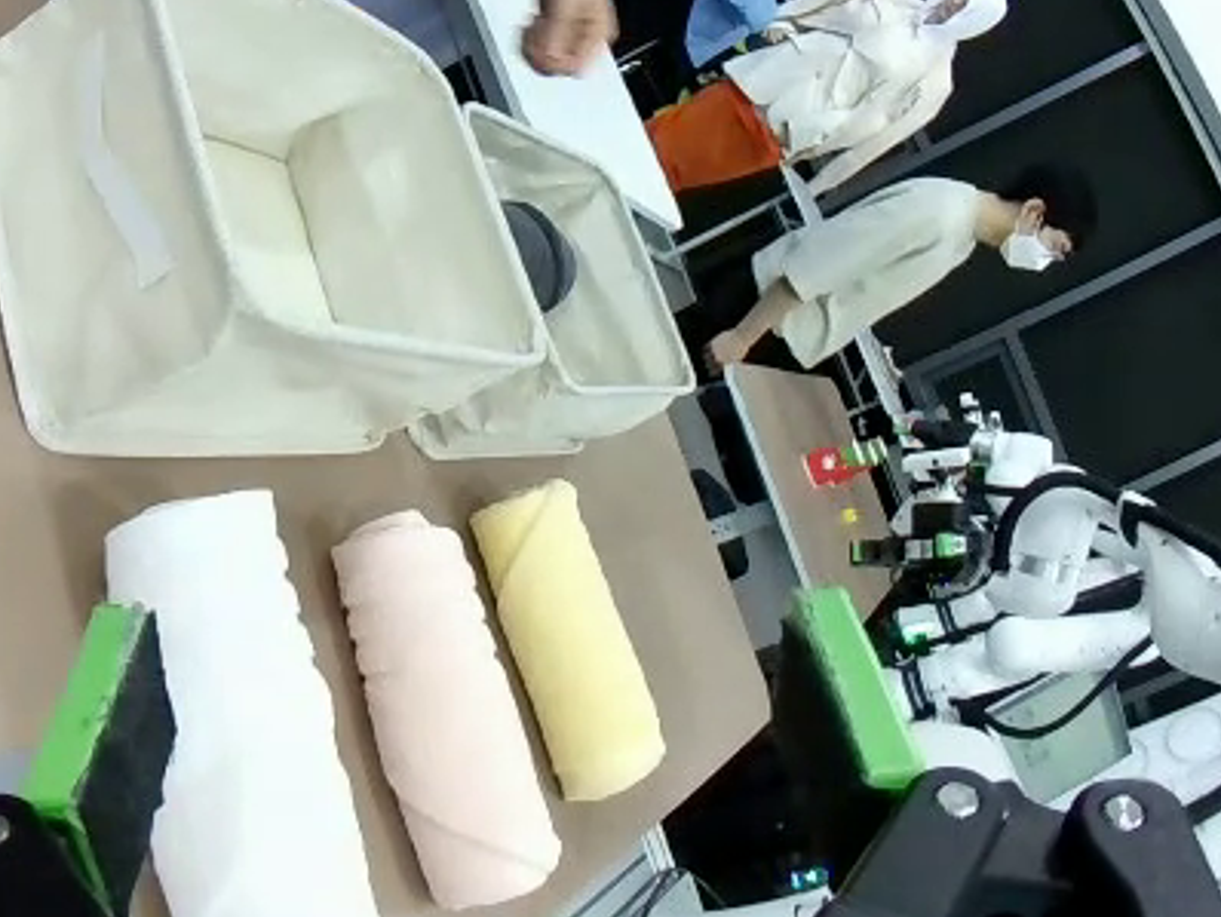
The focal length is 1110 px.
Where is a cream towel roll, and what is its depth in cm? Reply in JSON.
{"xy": [443, 706], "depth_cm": 54.7}
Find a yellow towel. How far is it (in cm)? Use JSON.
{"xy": [572, 651], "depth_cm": 69.6}
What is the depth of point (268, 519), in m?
0.47
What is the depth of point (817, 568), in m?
1.97
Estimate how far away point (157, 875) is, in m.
0.40
